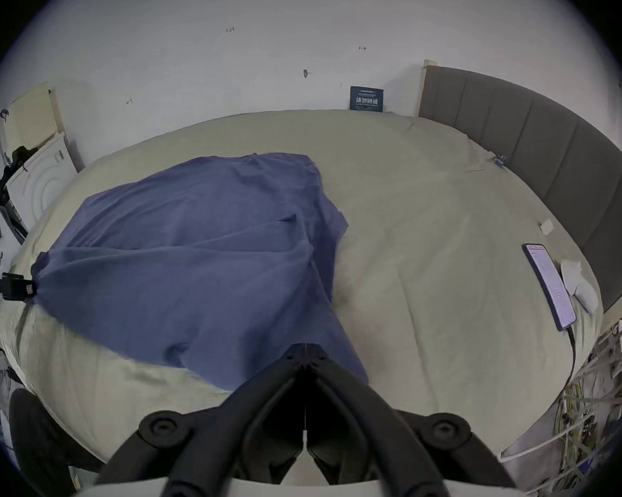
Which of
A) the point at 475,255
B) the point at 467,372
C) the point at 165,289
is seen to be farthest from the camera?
the point at 475,255

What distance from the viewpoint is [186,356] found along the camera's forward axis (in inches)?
5.60

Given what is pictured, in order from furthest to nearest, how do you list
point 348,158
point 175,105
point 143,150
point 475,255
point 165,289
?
point 175,105, point 143,150, point 348,158, point 475,255, point 165,289

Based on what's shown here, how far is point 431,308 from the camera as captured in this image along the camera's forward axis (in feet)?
0.56

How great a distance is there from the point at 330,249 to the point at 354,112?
84.1 cm

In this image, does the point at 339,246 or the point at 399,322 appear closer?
the point at 399,322

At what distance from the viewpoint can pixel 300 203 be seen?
26.3 centimetres

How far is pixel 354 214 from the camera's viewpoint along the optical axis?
0.26m

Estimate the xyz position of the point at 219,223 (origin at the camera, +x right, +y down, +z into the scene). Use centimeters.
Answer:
(-11.4, -3.2, 23.8)

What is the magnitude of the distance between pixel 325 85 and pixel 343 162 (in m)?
0.78

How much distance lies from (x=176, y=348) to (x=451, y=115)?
40.48 inches

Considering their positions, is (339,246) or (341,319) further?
(339,246)

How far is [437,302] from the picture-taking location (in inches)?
6.91

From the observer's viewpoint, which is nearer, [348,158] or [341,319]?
[341,319]

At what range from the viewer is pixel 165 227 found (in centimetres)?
23.5

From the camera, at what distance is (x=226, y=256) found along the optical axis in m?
0.20

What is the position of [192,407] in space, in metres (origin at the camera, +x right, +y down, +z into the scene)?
(-0.104, 0.139, 0.123)

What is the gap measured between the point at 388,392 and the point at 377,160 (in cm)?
37.9

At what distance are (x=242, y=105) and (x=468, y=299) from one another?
1.13 m

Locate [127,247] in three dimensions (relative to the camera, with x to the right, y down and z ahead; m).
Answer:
(-0.260, -0.004, 0.213)

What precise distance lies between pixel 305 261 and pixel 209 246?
109mm

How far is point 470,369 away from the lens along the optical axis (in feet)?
0.42

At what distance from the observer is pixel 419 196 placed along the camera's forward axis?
285 millimetres
